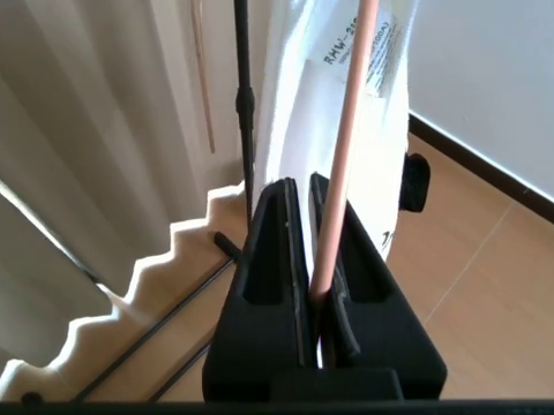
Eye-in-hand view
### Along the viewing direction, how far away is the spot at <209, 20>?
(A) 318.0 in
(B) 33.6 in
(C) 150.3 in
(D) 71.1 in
B

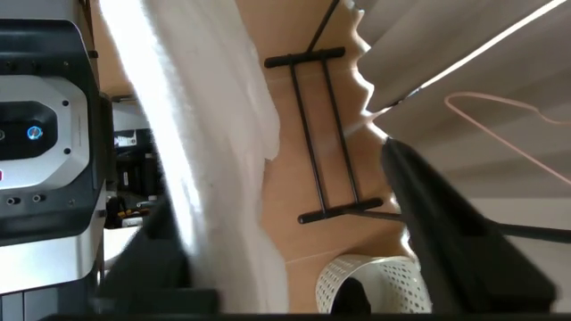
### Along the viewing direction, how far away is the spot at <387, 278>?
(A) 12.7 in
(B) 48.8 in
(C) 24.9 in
B

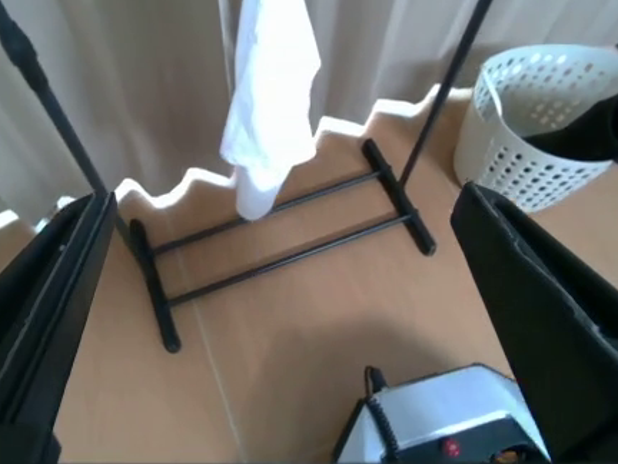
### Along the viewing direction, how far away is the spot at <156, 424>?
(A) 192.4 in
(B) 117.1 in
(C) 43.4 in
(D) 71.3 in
C

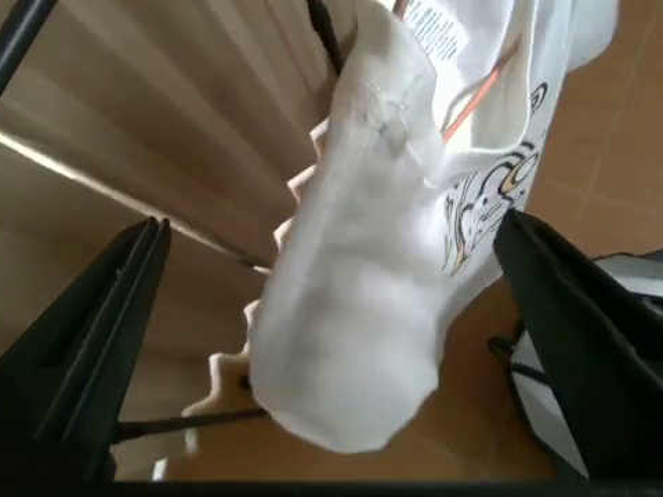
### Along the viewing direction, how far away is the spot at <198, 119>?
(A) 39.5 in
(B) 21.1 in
A

